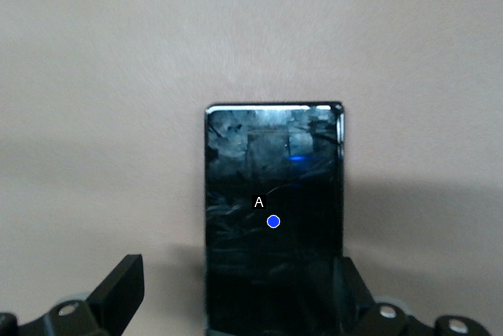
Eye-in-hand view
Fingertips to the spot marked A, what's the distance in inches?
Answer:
1.1 inches
